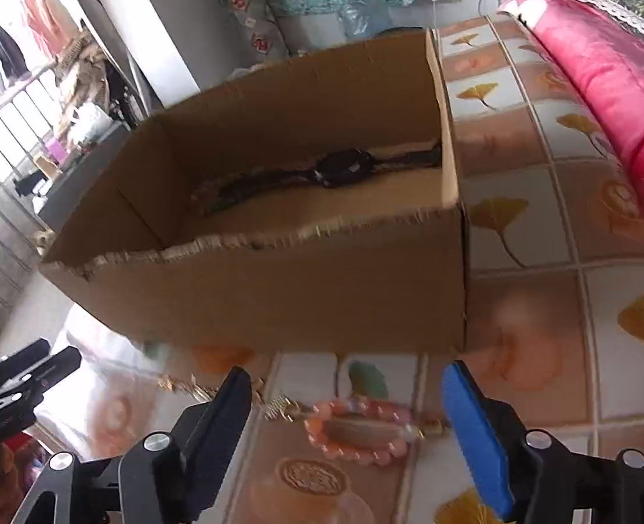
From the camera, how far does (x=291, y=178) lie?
0.341 metres

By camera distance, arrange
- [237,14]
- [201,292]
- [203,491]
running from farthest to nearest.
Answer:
[237,14], [201,292], [203,491]

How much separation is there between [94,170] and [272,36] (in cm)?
113.8

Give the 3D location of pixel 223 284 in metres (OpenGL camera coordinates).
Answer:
(-0.048, -0.010, -0.170)

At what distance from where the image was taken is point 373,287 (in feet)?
0.494

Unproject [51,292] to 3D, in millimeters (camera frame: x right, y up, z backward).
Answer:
(-1468, -134, -1529)

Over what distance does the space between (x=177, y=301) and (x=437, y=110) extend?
0.848ft

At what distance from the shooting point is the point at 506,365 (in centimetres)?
17.2

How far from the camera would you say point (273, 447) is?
19.3cm

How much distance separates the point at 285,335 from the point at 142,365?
0.155 metres

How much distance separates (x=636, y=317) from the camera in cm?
14.3

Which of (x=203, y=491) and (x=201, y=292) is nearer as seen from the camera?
(x=203, y=491)

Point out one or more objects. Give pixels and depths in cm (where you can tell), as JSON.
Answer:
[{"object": "watch", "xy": [343, 169], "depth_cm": 31.1}, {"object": "pink bracelet", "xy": [360, 433]}, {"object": "box", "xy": [290, 270], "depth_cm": 15.1}]

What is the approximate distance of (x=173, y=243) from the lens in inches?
14.11

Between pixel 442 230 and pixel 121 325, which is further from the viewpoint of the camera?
pixel 121 325

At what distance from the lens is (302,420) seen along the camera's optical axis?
0.198 meters

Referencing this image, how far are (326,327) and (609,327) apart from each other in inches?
6.41

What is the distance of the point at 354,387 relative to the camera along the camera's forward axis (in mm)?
201
